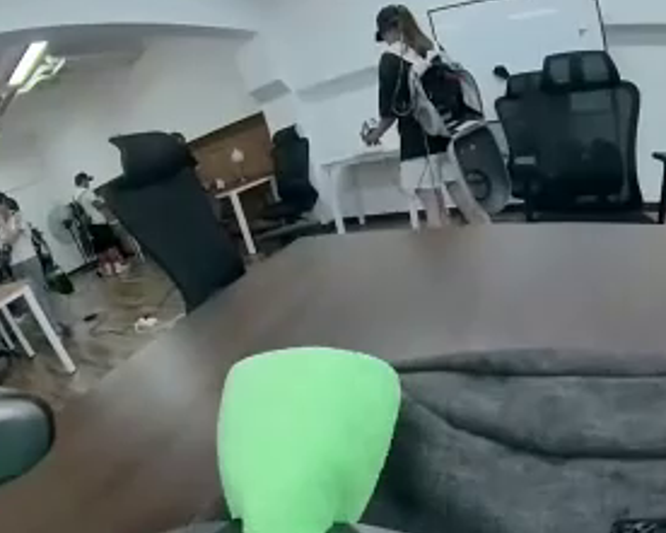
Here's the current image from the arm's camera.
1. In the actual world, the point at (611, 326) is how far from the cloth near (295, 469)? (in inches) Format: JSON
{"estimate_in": 12.0}
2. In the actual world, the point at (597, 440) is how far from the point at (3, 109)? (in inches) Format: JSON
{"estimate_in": 218.7}
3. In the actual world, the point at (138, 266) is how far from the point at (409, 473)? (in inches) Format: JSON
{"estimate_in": 217.0}
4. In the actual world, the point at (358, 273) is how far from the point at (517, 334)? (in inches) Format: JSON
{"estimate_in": 9.6}
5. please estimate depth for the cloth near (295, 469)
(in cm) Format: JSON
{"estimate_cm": 9.2}
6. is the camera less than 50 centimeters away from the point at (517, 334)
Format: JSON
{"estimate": true}
